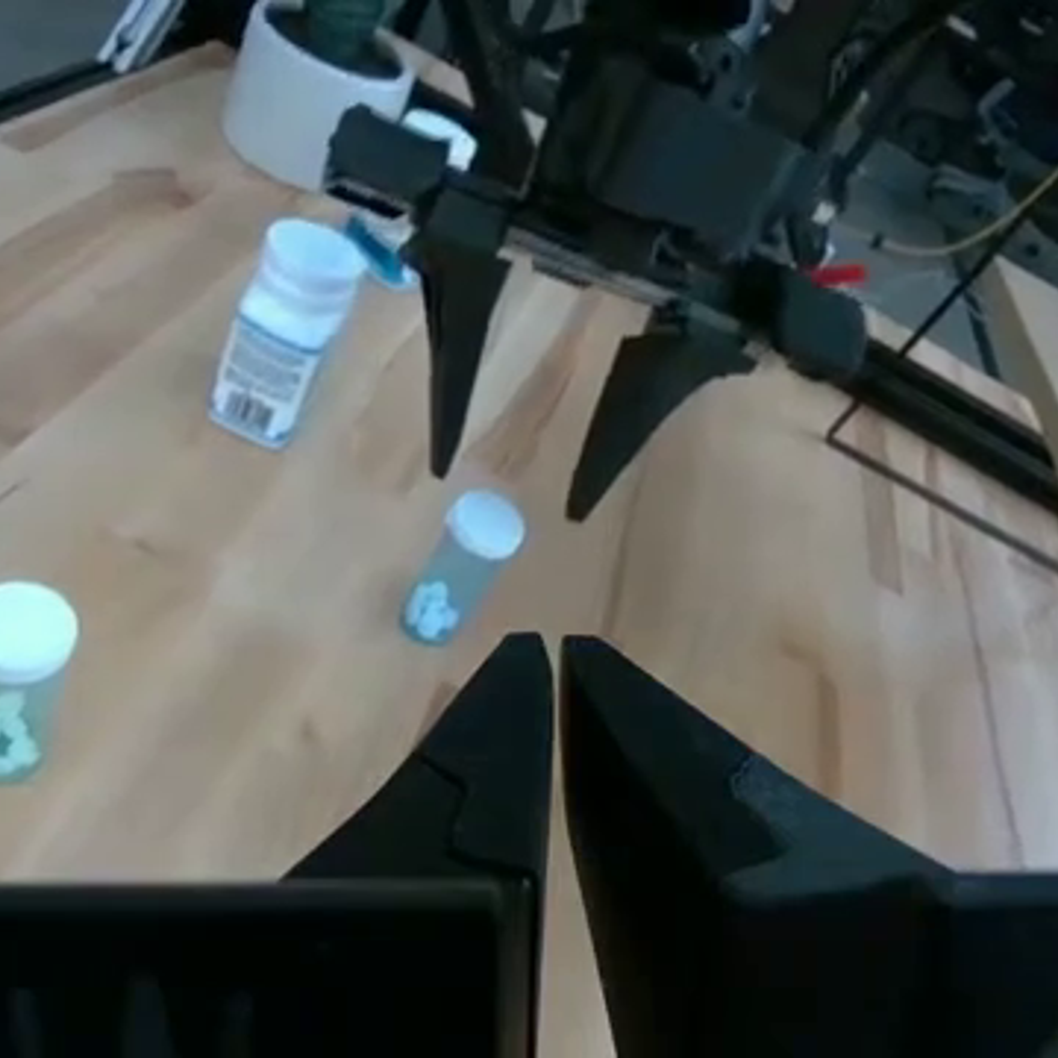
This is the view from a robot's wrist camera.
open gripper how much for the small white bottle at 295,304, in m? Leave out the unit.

0.036

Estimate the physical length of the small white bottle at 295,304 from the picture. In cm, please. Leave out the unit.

9.3

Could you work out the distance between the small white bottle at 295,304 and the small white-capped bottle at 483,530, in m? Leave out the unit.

0.115

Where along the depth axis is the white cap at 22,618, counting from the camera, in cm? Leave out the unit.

23.7

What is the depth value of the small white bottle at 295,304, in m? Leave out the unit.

0.362

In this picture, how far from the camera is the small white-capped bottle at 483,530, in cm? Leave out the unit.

33.4

